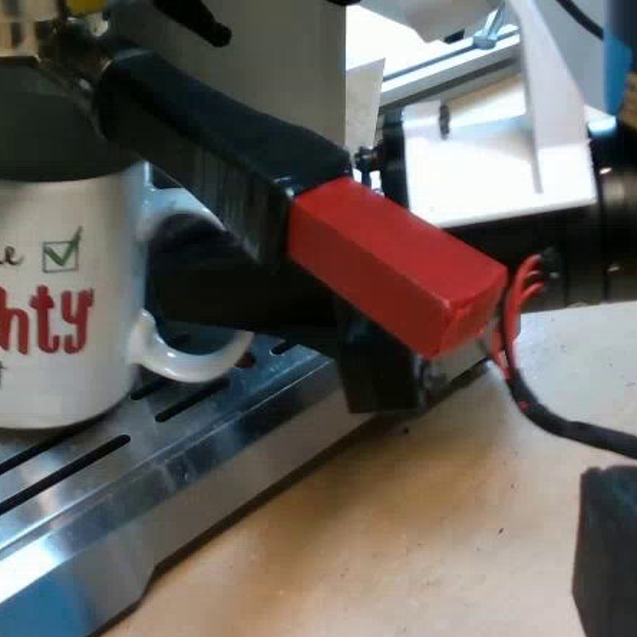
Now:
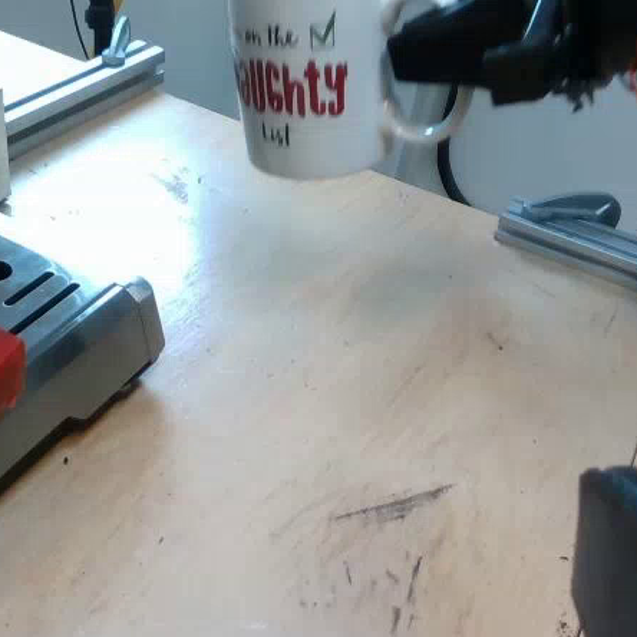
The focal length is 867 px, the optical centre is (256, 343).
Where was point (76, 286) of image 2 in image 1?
hidden
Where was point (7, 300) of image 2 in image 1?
hidden
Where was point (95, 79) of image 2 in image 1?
[463, 60]
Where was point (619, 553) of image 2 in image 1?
on the gripper
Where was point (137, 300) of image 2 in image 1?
hidden
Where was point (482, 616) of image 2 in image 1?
out of view
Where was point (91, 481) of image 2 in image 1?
[430, 455]
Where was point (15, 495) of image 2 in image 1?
[355, 453]
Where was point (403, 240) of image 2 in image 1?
out of view
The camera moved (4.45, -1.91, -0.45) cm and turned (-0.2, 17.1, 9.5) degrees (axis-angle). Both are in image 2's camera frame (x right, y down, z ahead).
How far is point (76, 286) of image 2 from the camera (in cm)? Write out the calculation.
In image 1: hidden, so can't triangulate
Depth ~ 43.2 cm
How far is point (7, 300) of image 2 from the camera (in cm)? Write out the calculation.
In image 1: hidden, so can't triangulate
Depth ~ 41.6 cm
